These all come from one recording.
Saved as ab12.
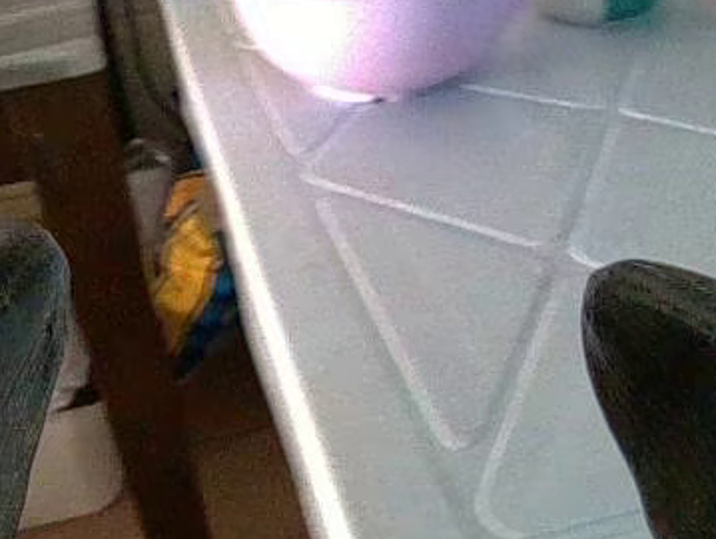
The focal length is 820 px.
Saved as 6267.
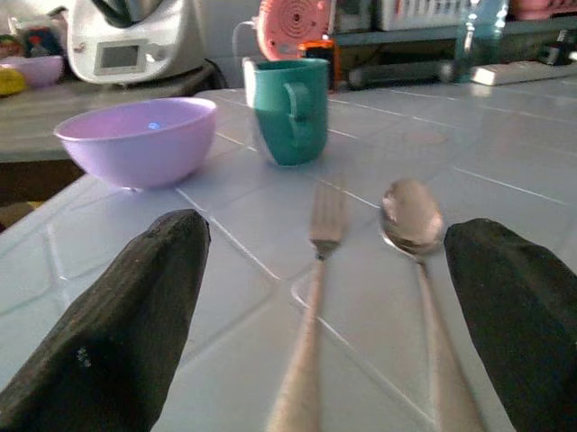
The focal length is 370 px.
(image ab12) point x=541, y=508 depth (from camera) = 19.0 centimeters
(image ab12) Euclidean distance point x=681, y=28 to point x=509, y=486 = 31.7 centimeters
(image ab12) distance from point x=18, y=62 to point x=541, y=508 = 40.8 centimeters
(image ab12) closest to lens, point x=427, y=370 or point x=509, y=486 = point x=509, y=486
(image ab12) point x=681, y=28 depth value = 42.6 centimeters
